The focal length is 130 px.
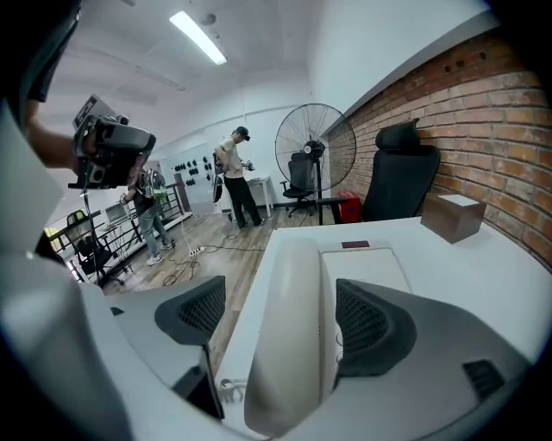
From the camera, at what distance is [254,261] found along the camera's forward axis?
1.41 metres

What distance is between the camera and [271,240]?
356 millimetres

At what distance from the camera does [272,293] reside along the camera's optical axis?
4.27 inches

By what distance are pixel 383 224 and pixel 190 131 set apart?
4.00m

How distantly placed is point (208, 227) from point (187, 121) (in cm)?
273.9

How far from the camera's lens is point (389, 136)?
1.798ft

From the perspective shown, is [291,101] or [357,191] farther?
[291,101]

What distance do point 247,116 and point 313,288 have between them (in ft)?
10.51

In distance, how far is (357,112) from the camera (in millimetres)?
991

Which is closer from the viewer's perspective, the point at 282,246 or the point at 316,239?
the point at 282,246

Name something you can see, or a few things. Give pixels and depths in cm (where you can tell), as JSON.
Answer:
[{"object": "fan", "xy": [315, 152]}, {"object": "cream telephone handset", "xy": [289, 319], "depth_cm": 8.4}]

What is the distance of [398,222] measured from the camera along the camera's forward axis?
0.32 metres

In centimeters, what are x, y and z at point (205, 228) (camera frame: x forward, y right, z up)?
(248.7, -147.7, -22.8)

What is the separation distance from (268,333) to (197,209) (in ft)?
15.71

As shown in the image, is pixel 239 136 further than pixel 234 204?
No

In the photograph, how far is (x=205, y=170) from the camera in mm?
4504

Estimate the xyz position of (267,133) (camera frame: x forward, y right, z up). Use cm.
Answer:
(244.2, -21.0, 172.7)

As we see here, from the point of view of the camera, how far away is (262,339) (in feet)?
0.25
